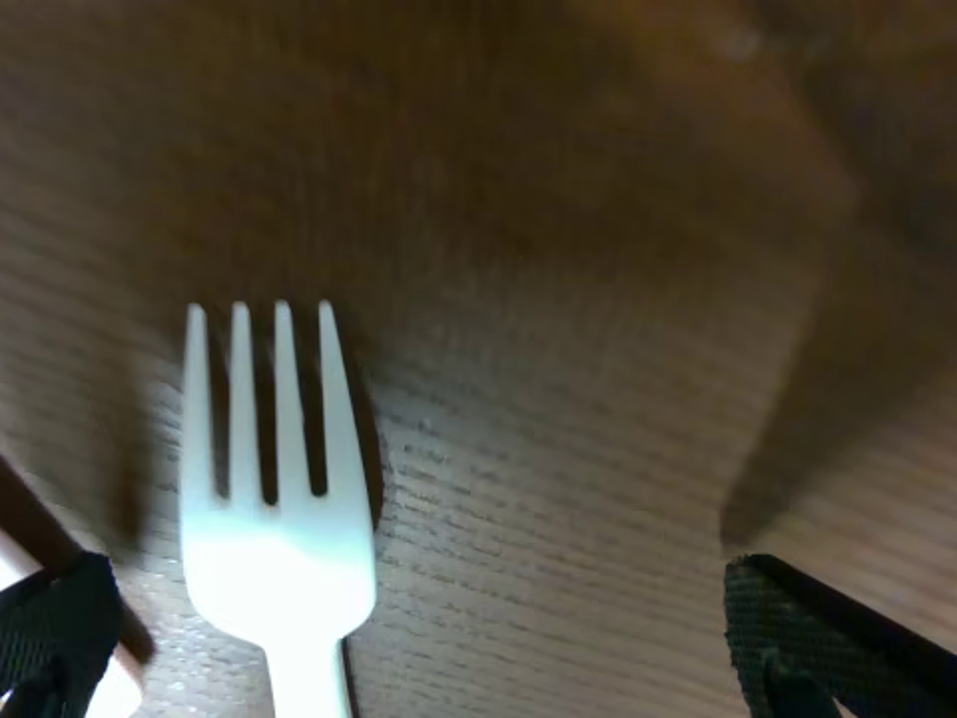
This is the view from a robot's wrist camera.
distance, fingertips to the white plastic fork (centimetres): 2.0
